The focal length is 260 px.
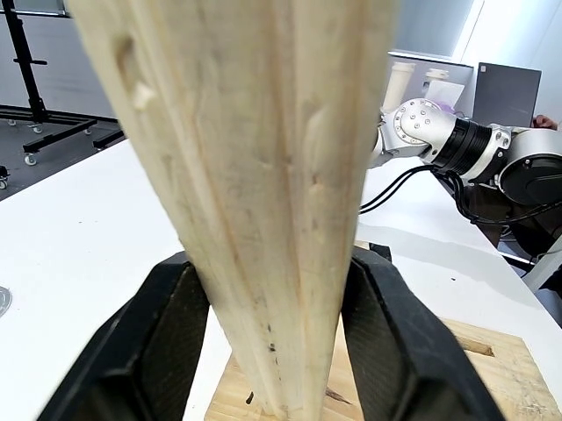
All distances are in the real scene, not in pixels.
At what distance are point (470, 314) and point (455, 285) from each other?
4.0 cm

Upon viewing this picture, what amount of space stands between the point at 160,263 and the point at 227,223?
0.029 metres

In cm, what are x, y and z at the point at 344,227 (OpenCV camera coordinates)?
(1.4, -0.1, 5.7)

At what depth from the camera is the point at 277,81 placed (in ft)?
0.135

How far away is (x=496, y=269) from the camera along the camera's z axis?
35.9 cm

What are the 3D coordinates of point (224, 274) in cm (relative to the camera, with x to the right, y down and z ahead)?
(-1.4, 1.1, 6.8)

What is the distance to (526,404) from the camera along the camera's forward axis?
0.683 ft

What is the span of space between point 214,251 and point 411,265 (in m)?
0.336

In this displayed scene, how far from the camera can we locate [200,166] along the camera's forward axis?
51 millimetres

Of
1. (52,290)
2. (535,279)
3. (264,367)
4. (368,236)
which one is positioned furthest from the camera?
(535,279)

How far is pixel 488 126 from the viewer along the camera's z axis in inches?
12.49

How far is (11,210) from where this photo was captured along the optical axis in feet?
1.041

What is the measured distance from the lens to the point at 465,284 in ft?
1.075

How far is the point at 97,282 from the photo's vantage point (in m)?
0.259

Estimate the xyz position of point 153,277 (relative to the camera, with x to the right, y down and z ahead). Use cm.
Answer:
(-3.2, 1.2, 6.8)

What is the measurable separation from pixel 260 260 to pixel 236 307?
2.1 centimetres

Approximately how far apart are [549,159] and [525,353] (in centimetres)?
20.2

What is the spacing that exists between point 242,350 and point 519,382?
266 mm

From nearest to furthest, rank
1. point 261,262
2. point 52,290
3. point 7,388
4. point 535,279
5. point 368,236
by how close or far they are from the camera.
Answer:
point 261,262
point 7,388
point 52,290
point 368,236
point 535,279

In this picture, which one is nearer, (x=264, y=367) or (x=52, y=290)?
(x=264, y=367)

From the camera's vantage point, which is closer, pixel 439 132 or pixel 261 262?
pixel 261 262

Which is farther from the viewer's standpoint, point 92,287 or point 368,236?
point 368,236

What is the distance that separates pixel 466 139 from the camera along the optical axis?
0.309 m
